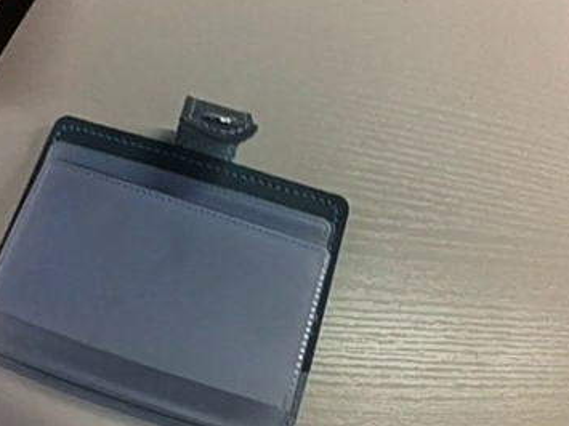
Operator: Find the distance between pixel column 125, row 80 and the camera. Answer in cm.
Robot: 19.1 cm
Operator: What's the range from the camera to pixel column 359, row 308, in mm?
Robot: 176 mm
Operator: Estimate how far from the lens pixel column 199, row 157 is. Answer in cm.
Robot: 17.6 cm
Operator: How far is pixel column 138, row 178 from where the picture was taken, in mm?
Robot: 168 mm
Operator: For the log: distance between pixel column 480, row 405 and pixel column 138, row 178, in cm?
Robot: 13.6 cm
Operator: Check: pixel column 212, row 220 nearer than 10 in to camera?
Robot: yes
